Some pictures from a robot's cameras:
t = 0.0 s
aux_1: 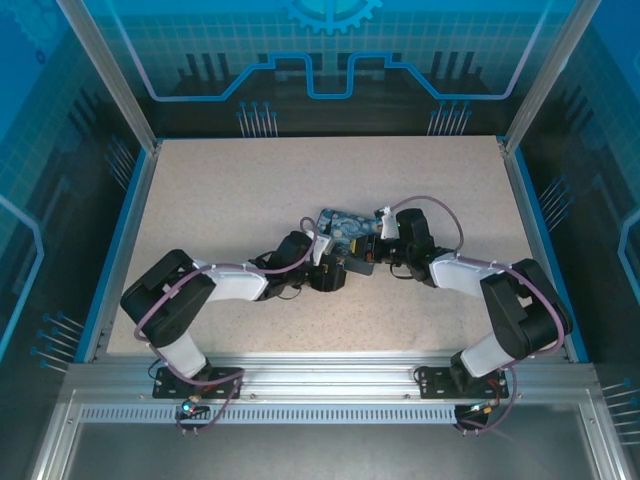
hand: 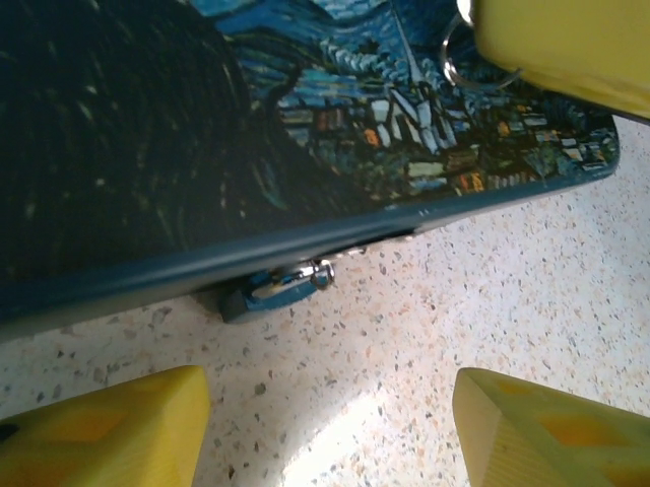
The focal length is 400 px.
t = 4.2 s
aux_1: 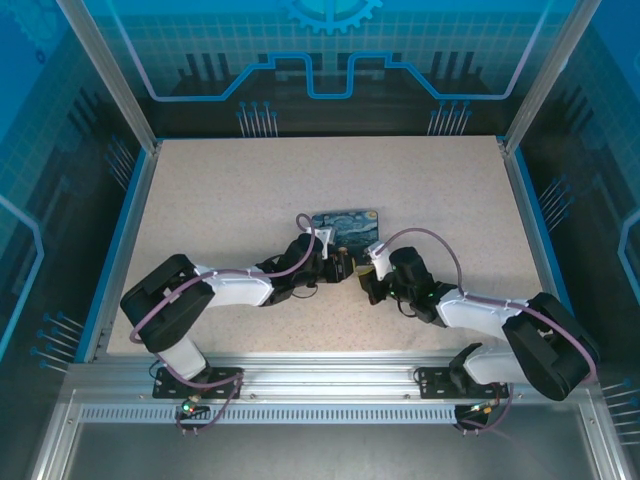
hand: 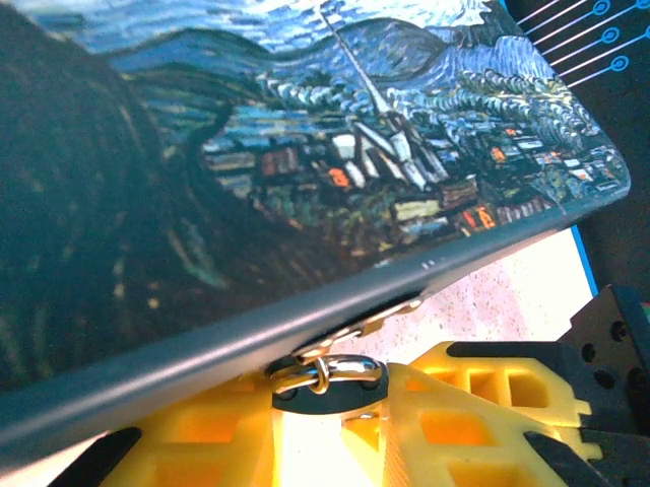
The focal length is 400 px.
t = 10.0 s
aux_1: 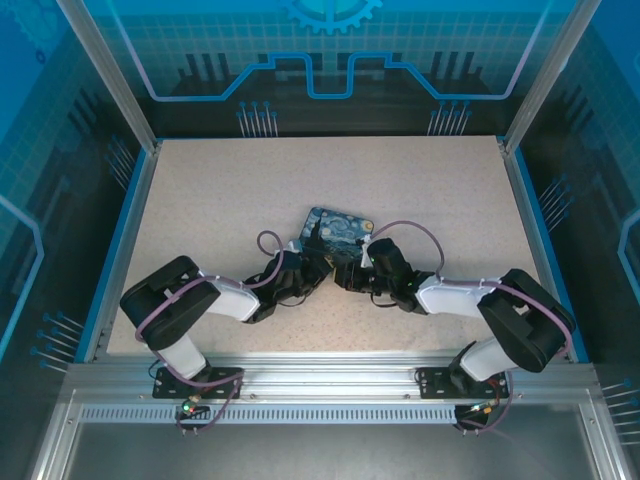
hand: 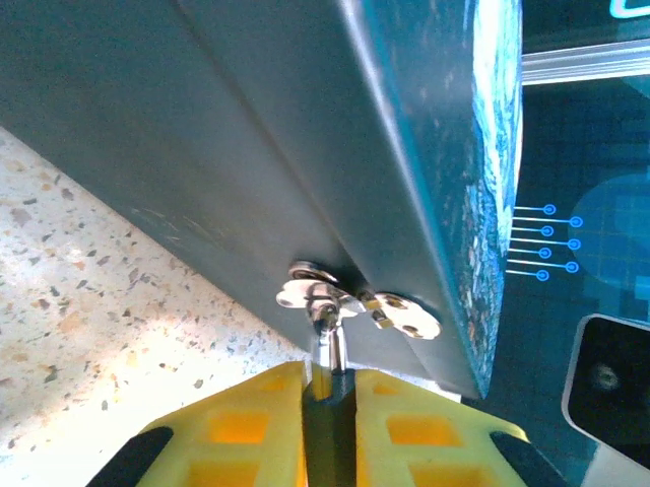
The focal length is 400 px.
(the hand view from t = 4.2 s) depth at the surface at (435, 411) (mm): 70
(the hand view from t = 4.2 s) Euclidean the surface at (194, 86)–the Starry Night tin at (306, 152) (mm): 18
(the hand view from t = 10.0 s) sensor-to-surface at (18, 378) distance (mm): 80
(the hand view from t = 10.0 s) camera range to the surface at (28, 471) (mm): 84
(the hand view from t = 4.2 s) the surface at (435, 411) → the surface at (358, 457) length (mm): 65
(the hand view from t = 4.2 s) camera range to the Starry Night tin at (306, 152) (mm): 61
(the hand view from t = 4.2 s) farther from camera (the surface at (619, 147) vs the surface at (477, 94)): surface at (619, 147)
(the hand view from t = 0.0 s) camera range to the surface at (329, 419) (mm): 127
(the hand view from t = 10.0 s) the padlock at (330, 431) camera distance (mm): 72
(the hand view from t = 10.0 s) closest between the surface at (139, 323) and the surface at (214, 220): surface at (214, 220)
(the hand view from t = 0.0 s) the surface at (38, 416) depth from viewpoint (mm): 67
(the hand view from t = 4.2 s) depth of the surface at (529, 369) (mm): 116
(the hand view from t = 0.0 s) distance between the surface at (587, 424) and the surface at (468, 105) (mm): 61
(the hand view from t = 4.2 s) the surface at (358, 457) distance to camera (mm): 122
